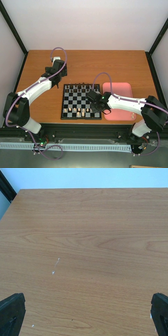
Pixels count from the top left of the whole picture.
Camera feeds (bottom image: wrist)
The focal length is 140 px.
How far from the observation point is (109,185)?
40.9 centimetres

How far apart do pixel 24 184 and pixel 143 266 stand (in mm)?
455

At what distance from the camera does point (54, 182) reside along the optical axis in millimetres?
437

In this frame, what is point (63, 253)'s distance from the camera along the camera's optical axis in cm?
31.8

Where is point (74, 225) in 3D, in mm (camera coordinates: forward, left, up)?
(358, 23, 70)

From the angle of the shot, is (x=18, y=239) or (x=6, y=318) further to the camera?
(x=18, y=239)

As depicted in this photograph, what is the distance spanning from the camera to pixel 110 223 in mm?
343

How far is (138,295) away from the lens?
0.247 metres

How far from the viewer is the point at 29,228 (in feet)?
1.239

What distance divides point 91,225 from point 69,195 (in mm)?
149

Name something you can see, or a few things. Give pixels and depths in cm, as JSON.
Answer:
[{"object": "bare wooden table", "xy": [99, 248], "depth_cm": 31.0}]

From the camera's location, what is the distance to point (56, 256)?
1.041ft

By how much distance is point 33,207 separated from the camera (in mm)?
421

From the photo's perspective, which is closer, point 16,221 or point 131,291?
point 131,291

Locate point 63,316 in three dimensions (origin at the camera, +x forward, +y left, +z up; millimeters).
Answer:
(250, 37, -119)

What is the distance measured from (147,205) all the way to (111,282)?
0.759 ft

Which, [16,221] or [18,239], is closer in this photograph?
[18,239]

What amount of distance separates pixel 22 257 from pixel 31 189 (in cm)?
27.1
